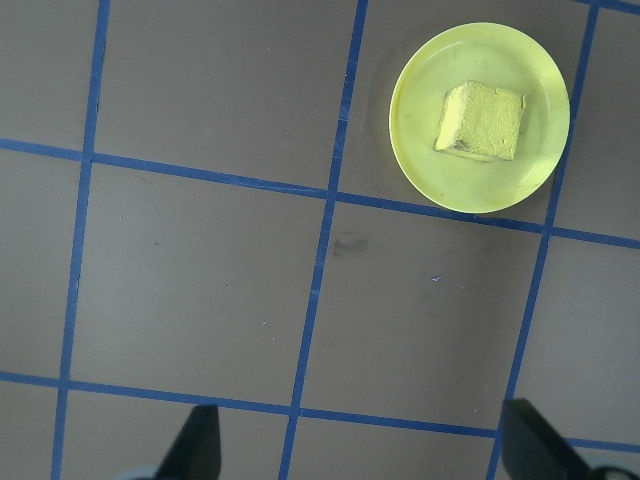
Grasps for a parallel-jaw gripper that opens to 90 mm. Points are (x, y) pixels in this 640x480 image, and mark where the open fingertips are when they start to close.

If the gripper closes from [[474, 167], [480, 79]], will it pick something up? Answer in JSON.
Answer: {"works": true}

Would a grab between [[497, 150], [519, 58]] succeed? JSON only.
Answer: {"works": false, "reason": "finger_hits_object"}

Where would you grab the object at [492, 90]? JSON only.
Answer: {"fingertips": [[453, 83], [499, 164]]}

